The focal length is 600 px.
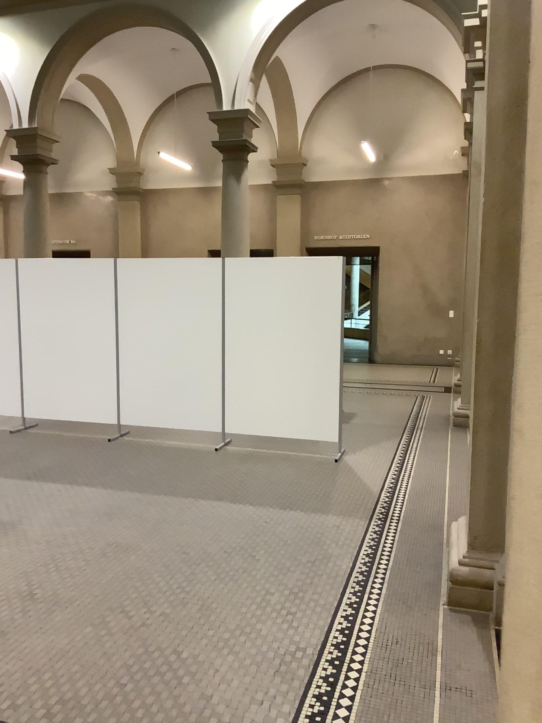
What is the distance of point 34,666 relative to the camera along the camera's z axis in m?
2.53

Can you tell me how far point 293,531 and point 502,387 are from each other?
65.4 inches

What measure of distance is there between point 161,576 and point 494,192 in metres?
2.70

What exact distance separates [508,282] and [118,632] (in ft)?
8.37

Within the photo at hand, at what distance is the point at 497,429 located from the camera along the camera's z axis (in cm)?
312

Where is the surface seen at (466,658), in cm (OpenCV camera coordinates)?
(85, 132, 261)

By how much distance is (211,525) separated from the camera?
4.03m

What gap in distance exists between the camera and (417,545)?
377 centimetres

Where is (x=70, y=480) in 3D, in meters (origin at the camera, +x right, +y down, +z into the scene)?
(-1.58, 1.00, 4.77)

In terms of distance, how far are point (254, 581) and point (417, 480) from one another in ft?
6.80

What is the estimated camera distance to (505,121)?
2.97m

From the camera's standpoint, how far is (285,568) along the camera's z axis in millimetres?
3438

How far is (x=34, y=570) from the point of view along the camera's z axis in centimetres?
336

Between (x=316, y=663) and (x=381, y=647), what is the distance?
0.32 m

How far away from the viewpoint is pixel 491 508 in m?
3.02

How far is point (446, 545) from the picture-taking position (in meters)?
3.50

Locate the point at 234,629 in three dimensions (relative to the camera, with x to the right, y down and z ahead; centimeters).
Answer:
(-17, 129, 281)
